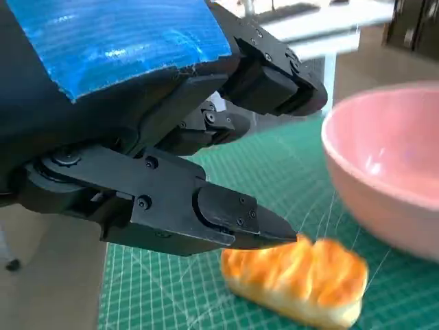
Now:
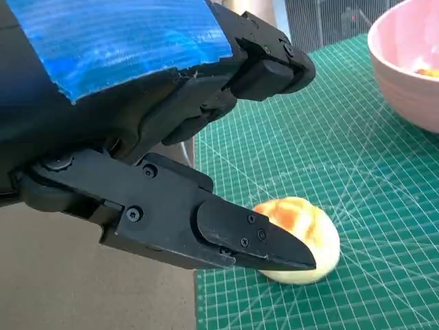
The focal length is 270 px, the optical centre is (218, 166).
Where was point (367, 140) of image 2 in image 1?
hidden
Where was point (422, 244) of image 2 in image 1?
out of view
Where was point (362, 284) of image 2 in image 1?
out of view
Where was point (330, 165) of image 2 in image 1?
hidden
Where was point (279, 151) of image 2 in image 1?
hidden
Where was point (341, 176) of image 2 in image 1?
hidden
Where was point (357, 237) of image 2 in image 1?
out of view
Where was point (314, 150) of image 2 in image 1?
hidden
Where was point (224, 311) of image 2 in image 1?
out of view
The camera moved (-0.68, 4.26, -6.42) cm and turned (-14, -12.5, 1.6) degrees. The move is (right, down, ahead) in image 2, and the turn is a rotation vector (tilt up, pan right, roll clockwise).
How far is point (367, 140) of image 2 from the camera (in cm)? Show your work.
Same point in image 1: hidden, so can't triangulate
Depth ≈ 30.6 cm
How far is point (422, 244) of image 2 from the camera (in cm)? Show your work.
Same point in image 1: out of view, so can't triangulate
Depth ≈ 21.7 cm
